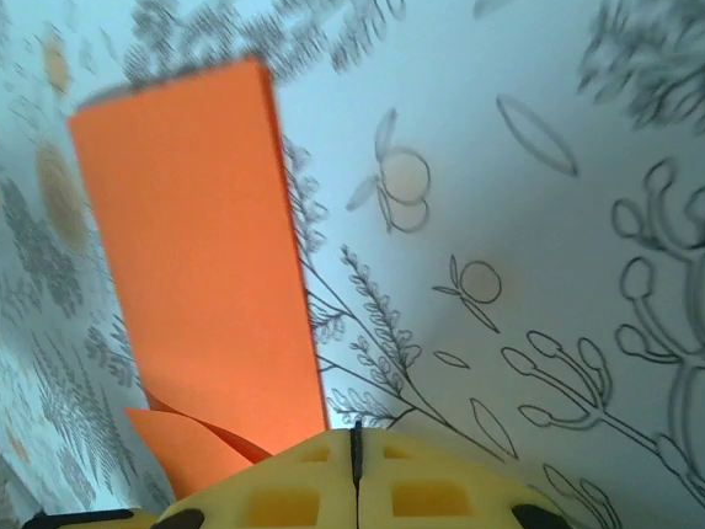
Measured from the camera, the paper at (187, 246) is 12.7 cm away.
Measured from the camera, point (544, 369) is 7.1 cm away.
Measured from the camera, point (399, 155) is 7.6 cm away.
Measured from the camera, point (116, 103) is 13.1 cm away.
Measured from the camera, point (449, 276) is 7.7 cm away.
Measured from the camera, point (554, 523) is 5.8 cm away.
